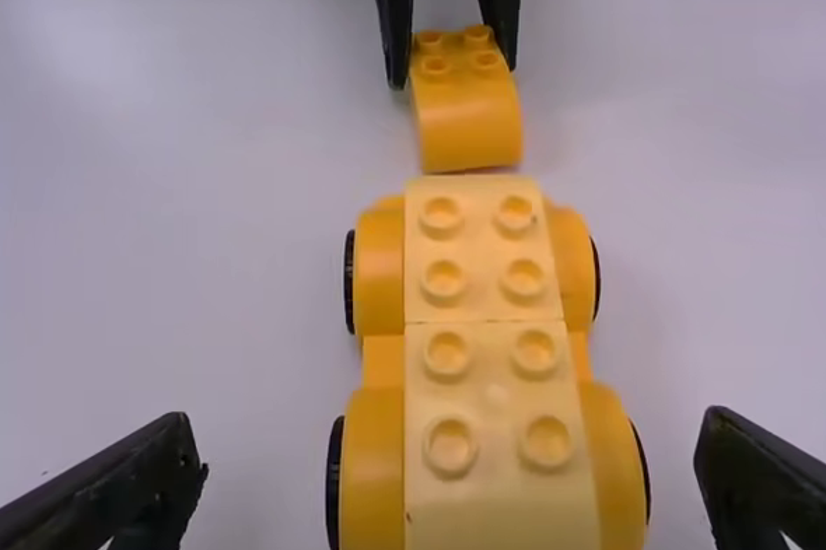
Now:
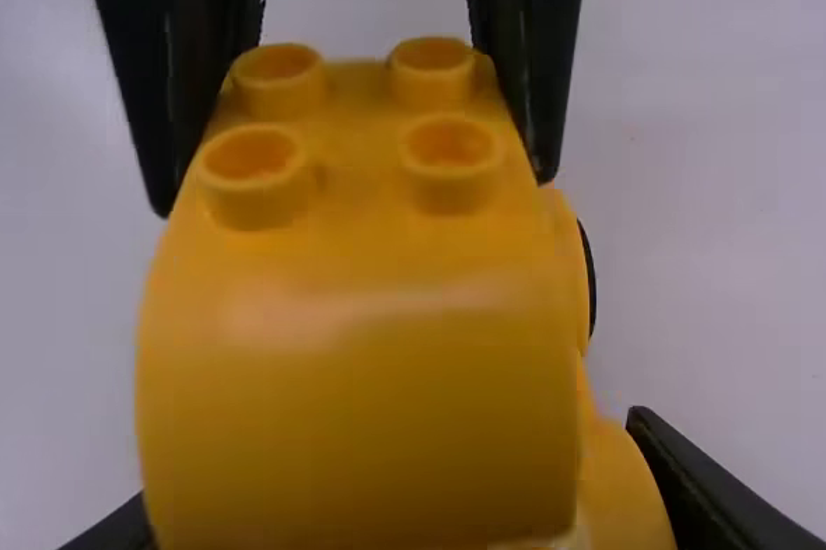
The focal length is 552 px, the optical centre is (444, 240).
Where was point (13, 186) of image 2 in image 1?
[86, 191]
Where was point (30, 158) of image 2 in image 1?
[97, 164]
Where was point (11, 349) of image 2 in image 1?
[110, 338]
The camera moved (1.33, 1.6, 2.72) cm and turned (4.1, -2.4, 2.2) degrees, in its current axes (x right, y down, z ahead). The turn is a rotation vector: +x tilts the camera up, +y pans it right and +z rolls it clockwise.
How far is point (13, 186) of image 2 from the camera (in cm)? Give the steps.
Same point in image 1: (86, 191)
Lens distortion: small
Without the rotation = (86, 191) rotated by (-4.1, 2.4, -2.2) degrees = (118, 244)
Shift in x = 118 - 13 = 105 px
Pixels from centre = 118 - 444 = -326 px
Depth = (focal length * move right - pixels from centre * move ahead) / shift = (552 * 1.33 - (-326) * 2.72) / 105 = (734.16 - (-886.72)) / 105 = 1620.88 / 105 = 15.4 cm
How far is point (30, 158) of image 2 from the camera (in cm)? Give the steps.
Same point in image 1: (97, 164)
Lens distortion: small
Without the rotation = (97, 164) rotated by (-4.1, 2.4, -2.2) degrees = (129, 218)
Shift in x = 129 - 30 = 99 px
Pixels from centre = 129 - 444 = -315 px
Depth = (focal length * move right - pixels from centre * move ahead) / shift = (552 * 1.33 - (-315) * 2.72) / 99 = (734.16 - (-856.8)) / 99 = 1590.96 / 99 = 16.1 cm
